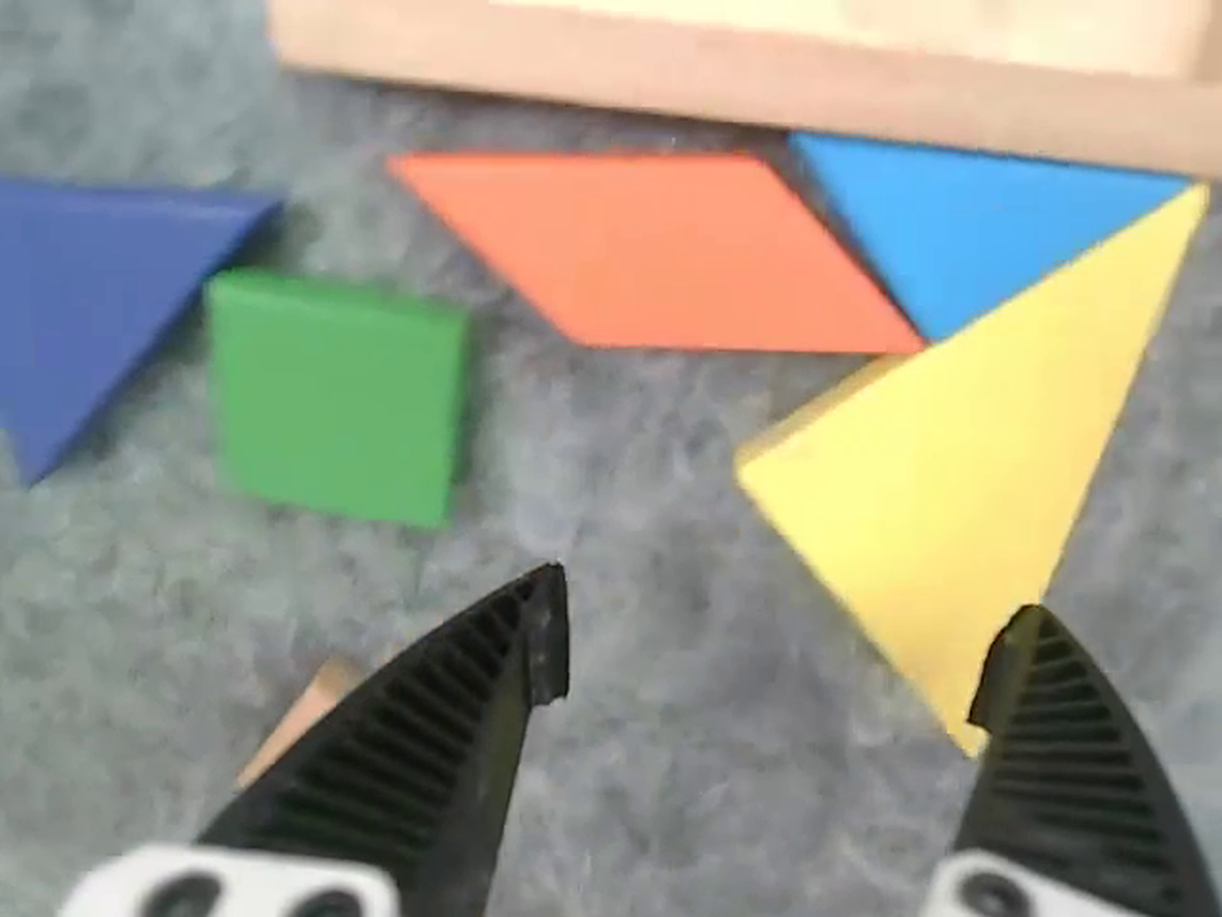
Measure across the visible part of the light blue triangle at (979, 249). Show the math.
Real size ≈ 2.1 cm
Edges: (971, 320), (990, 155)
Apparent size = √((990 − 971)² + (320 − 155)²) = 166 px
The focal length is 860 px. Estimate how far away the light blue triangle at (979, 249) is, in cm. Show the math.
Depth = focal length × real size ÷ apparent size = 860 × 2.1 ÷ 166 = 10.9 cm
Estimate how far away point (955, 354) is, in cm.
12.0
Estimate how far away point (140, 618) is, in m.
0.16
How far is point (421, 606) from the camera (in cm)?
15.7
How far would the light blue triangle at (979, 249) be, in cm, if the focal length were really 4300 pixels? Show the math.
Depth = focal length × real size ÷ apparent size = 4300 × 2.1 ÷ 166 = 54.4 cm
